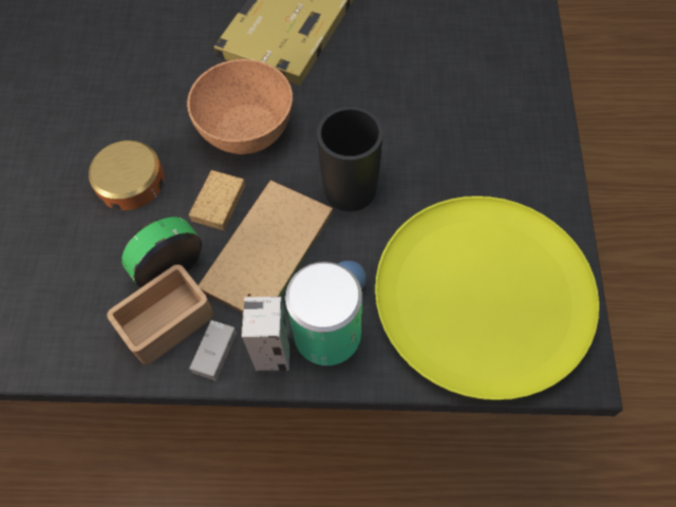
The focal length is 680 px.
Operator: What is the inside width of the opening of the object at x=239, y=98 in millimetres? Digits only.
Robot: 123
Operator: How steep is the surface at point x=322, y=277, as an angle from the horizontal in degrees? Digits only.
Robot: 0
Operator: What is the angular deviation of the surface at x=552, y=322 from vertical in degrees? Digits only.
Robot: 90
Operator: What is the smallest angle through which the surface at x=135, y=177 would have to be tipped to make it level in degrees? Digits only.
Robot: 0
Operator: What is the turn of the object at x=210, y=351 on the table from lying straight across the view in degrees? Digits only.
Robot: 71
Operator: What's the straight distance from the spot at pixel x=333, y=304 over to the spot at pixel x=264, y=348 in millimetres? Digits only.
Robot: 84
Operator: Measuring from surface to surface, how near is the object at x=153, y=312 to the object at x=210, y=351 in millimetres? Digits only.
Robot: 8
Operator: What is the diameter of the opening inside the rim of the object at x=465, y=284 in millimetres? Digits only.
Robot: 240
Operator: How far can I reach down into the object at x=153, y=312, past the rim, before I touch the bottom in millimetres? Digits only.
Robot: 38
